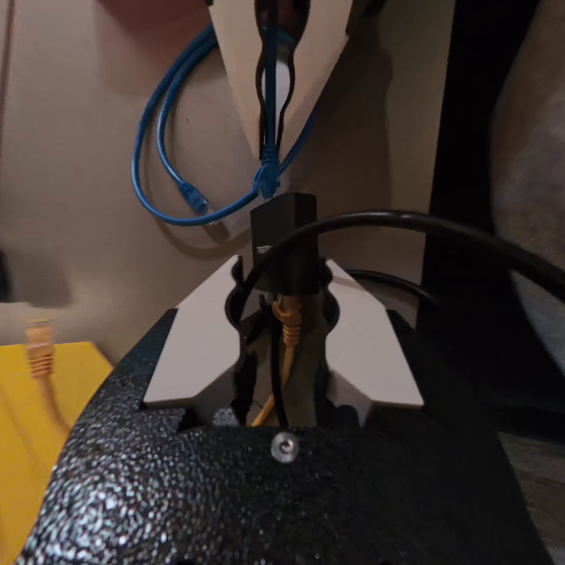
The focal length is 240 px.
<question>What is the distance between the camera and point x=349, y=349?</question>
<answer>7.6cm</answer>
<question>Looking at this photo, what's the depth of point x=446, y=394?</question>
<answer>6.4cm</answer>
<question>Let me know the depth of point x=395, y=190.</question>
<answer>14.1cm</answer>
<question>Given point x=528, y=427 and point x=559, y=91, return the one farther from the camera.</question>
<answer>Point x=528, y=427</answer>
